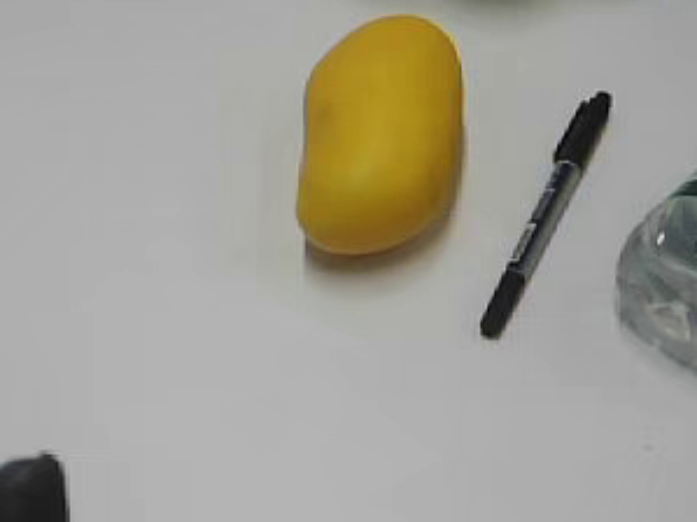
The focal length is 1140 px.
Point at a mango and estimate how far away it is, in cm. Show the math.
Pixel: (381, 152)
Opposite edges: (305, 130), (461, 143)
Size in pixels = sqrt((461 - 305)**2 + (143 - 130)**2) = 157 px
Actual size ~ 6.1 cm
Distance = focal length * actual size / size in pixels = 1140 * 6.1 / 157 = 44.3 cm
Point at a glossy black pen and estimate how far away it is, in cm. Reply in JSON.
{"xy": [579, 140], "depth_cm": 48.1}
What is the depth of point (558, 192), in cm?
46.4
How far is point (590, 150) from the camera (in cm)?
48.8
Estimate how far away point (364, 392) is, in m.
0.409
